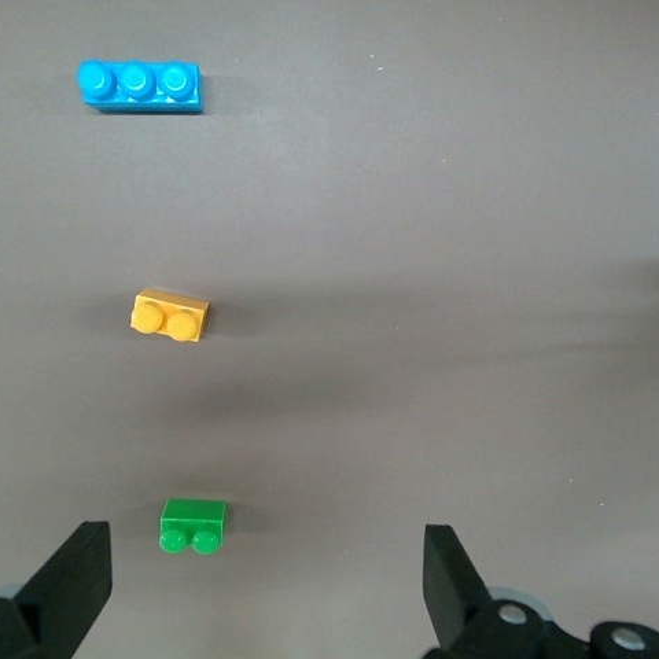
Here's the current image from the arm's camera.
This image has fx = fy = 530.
Measured against the claw, the yellow block at (159, 312) lies left.
The planar move that aligns the end effector with the blue three-stud brick at (111, 85) is 14.6 cm to the left and 24.1 cm up.
The estimated depth of the yellow block at (159, 312) from the camera is 47.2 cm.
The left/right displacement of the green two-stud brick at (194, 522) relative to the tool tip is 10.1 cm to the left.
